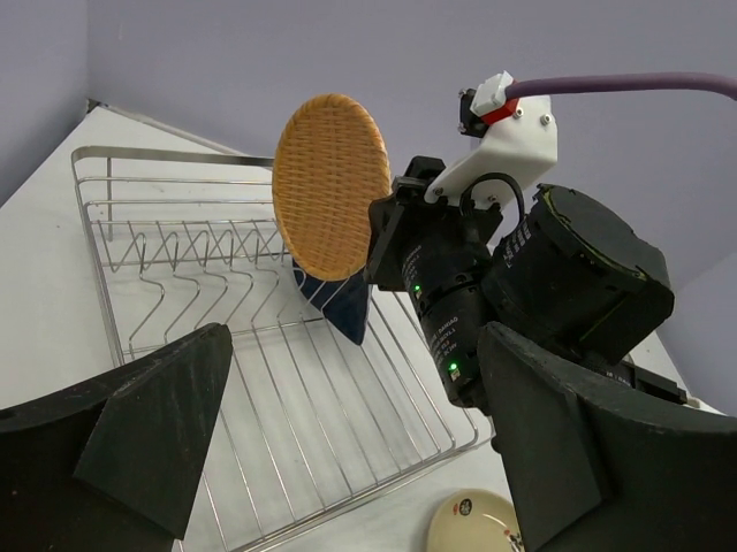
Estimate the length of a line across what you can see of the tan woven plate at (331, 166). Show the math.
True size ≈ 17.0 cm
Edge pixels: (331, 94), (331, 280)
Size in pixels = 280 - 94 = 186 px
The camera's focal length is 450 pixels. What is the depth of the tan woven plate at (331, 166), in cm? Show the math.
Distance from the camera = focal length · true size / size in pixels = 450 · 17.0 / 186 = 41.1 cm
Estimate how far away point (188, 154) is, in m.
0.487
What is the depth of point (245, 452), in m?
0.413
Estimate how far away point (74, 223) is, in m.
0.499
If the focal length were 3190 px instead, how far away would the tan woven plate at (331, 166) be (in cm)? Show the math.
Distance from the camera = focal length · true size / size in pixels = 3190 · 17.0 / 186 = 291.6 cm
